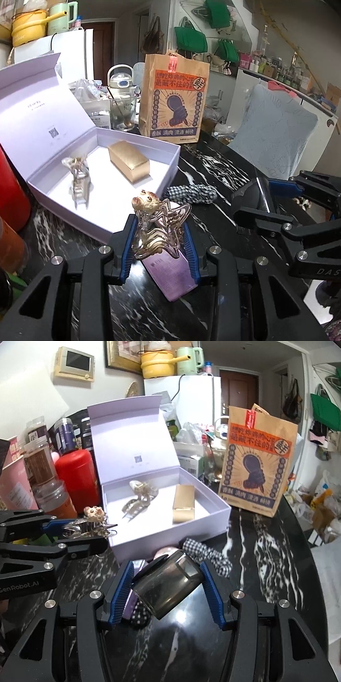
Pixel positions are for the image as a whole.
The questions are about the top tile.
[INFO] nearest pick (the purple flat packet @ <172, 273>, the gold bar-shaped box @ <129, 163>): The purple flat packet.
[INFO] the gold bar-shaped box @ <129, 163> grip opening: 5.7 centimetres.
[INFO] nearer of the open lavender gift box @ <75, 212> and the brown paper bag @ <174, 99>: The open lavender gift box.
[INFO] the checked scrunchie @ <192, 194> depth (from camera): 27.7 centimetres.
